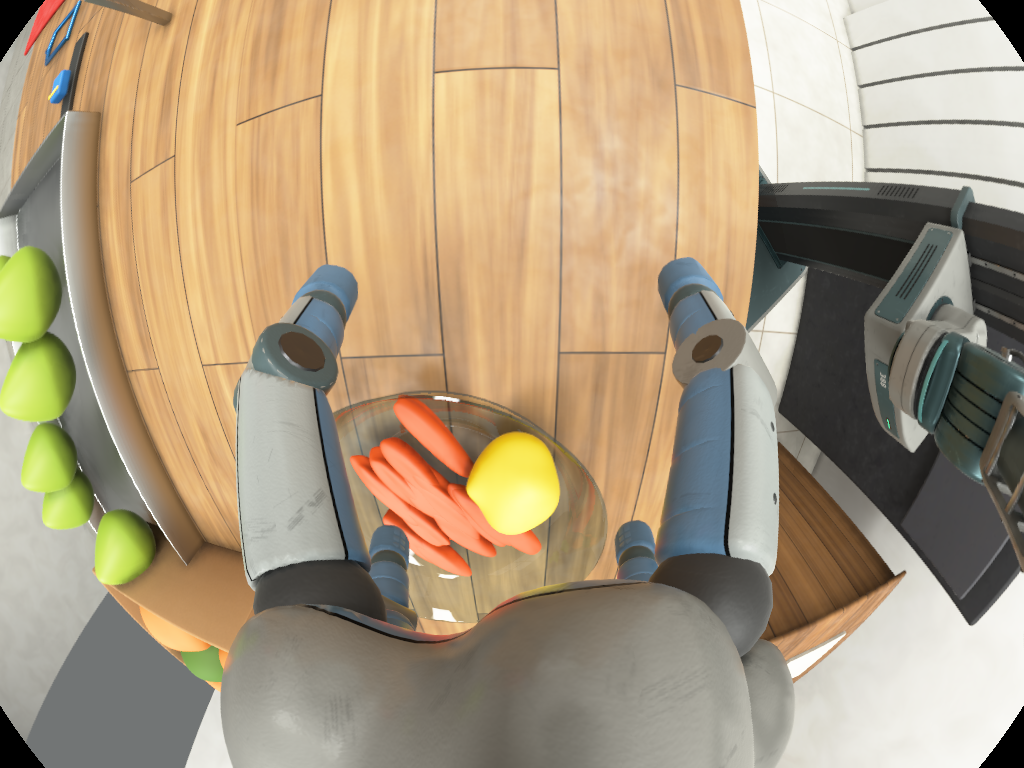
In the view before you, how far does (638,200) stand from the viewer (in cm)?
31.1

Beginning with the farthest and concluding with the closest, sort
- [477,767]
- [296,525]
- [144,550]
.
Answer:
1. [144,550]
2. [296,525]
3. [477,767]

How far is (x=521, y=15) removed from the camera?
227 millimetres

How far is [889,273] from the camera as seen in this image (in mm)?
436

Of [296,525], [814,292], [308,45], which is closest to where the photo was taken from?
[296,525]

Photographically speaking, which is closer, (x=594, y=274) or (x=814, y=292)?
(x=594, y=274)

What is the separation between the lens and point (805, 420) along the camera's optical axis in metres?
1.175

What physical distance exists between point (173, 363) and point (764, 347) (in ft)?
5.880

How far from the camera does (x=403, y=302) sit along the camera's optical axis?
1.160 ft

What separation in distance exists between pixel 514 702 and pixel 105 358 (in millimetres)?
747

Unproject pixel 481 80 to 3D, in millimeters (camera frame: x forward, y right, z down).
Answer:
(261, -29, -288)

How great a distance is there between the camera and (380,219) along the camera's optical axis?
12.51 inches

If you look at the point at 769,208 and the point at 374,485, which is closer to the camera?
the point at 374,485

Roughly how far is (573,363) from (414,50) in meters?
0.373

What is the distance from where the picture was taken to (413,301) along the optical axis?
0.353 m

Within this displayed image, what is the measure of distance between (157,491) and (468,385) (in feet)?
2.164

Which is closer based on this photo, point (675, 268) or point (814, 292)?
point (675, 268)

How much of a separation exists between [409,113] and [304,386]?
0.338 meters

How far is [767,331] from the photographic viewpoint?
1.231m

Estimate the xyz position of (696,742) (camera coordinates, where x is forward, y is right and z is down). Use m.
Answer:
(0.016, 0.015, 0.029)

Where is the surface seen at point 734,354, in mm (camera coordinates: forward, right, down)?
(67, 47, -6)

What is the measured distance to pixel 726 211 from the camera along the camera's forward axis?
0.310 meters

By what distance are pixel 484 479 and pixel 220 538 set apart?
64.6 cm
